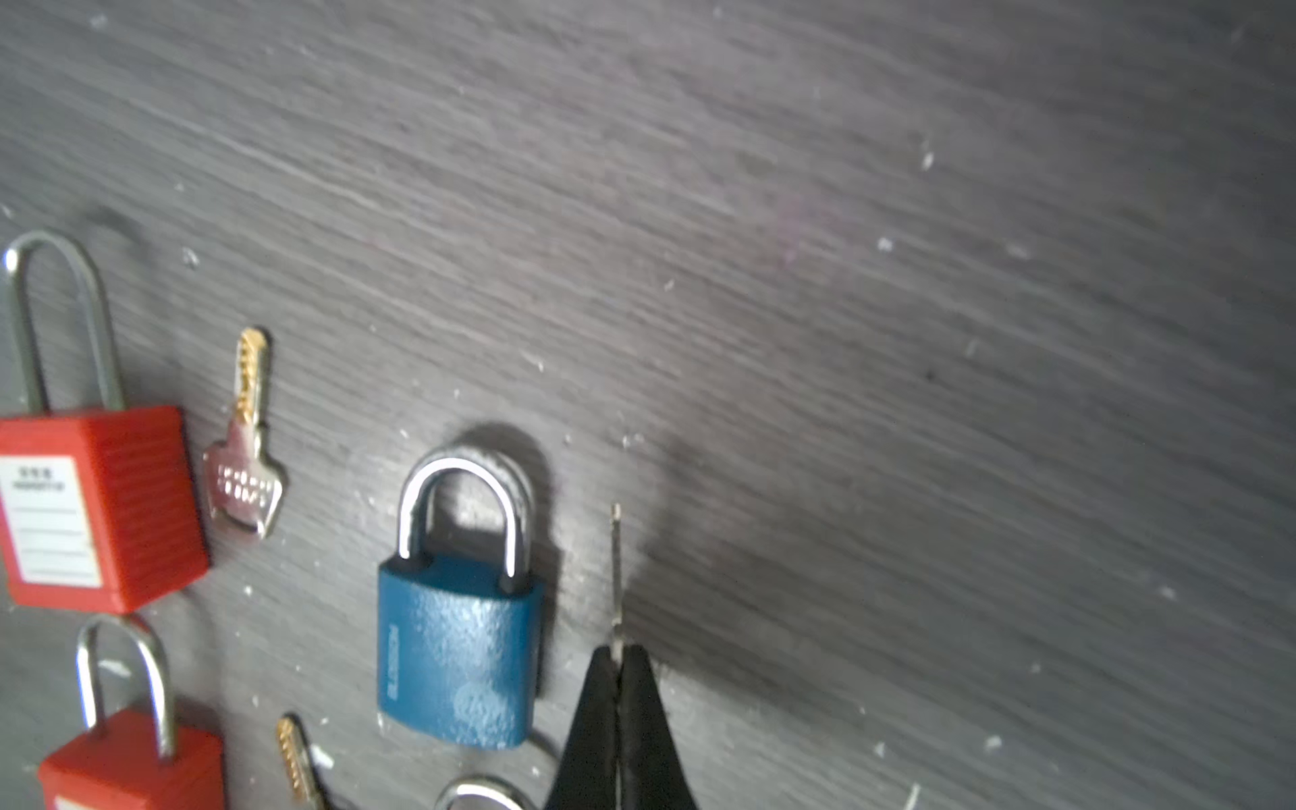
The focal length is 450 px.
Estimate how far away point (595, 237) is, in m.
0.093
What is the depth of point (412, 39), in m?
0.094
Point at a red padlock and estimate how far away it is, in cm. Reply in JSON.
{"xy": [101, 530], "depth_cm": 10.6}
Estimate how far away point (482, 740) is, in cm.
10.1
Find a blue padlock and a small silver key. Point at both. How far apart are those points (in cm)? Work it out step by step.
Blue padlock: at (456, 609), depth ≈ 9.7 cm
Small silver key: at (240, 476), depth ≈ 11.9 cm
Offset in the image plane ≈ 6.8 cm
Depth offset = 11.9 - 9.7 = 2.2 cm
Straight-line distance = sqrt(offset in the image plane^2 + depth offset^2) = sqrt(6.8^2 + 2.2^2) = 7.1 cm
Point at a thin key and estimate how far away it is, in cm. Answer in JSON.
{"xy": [285, 732], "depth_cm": 13.0}
